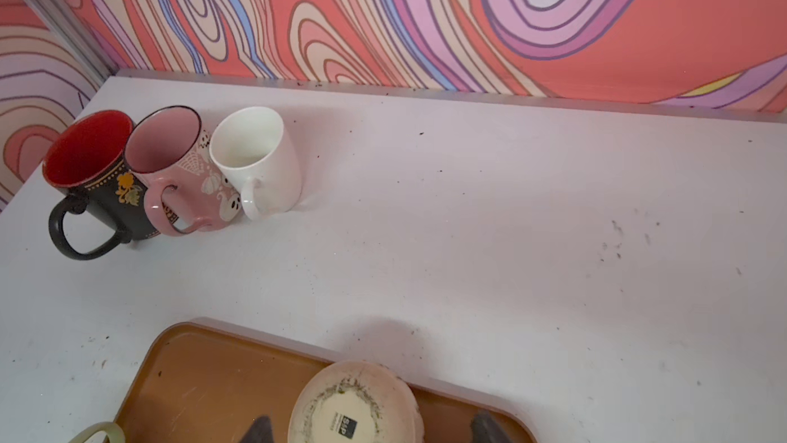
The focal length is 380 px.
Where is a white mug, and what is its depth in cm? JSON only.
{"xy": [250, 147], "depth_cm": 43.0}
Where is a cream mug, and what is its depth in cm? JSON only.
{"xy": [355, 439], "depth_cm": 25.7}
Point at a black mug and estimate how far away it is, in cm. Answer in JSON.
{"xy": [85, 153], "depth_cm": 46.3}
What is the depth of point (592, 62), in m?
0.46
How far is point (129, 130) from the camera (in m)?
0.43
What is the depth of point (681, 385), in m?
0.31
